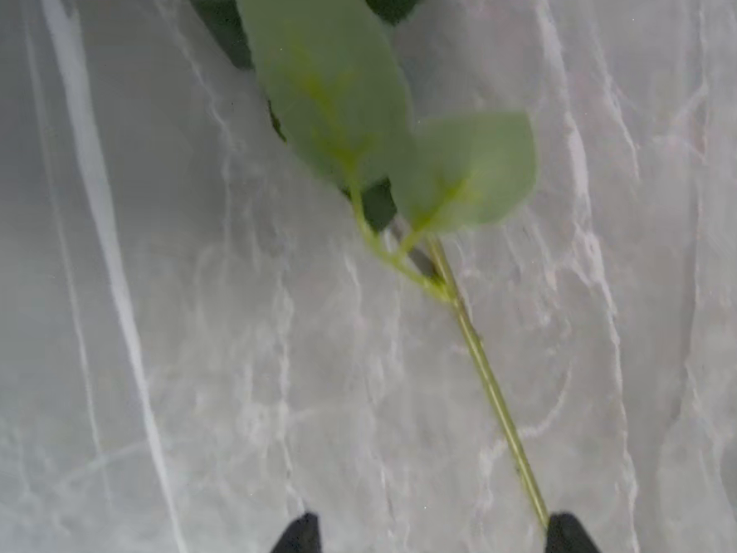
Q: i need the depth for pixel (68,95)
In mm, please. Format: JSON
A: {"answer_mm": 126}
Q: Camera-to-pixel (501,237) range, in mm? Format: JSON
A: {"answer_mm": 160}
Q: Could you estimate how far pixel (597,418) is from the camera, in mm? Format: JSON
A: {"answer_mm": 179}
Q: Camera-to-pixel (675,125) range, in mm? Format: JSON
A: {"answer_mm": 173}
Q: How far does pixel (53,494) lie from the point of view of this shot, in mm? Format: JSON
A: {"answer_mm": 138}
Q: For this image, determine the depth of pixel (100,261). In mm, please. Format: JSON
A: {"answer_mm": 133}
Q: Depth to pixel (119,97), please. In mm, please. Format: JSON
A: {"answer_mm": 129}
